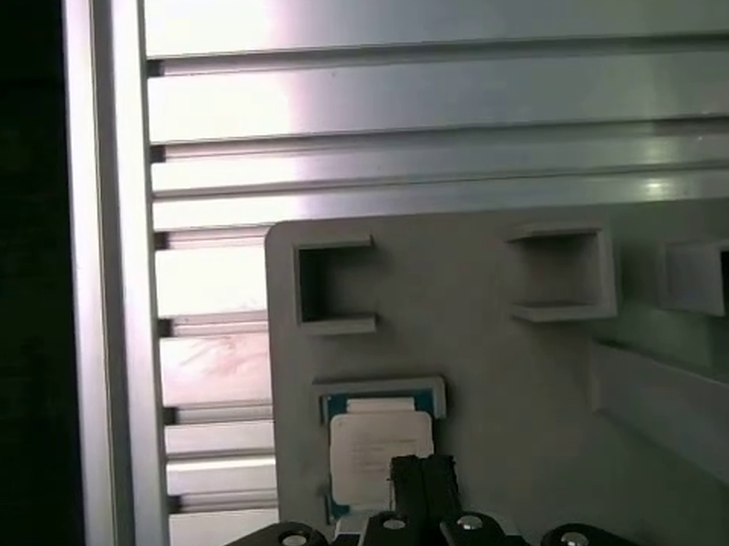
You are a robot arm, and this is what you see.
- What distance separates the cpu at (373, 438) from the camera in mm? Roughly is fine.
- 255 mm
- Is the point at (492, 28) out past 200 mm from the camera? (Y/N)
- Y
- Find the depth of the point at (213, 90). Measure in mm. Roughly is fine.
- 276 mm
- The point at (213, 90) and the cpu at (373, 438): distance in mm? Roughly is fine.
- 171 mm
- depth of the point at (127, 254)
Measure in mm. Roughly is fine.
- 277 mm
- Can you estimate how far the point at (492, 28) is from the point at (127, 254) in mm? Roughly is fine.
- 198 mm
- How far is the point at (580, 485) away from the point at (541, 520) in mm? Roughly is fine.
- 24 mm
- Tell me the distance between the camera and the point at (40, 11). Measure in mm. Roughly is fine.
- 1098 mm
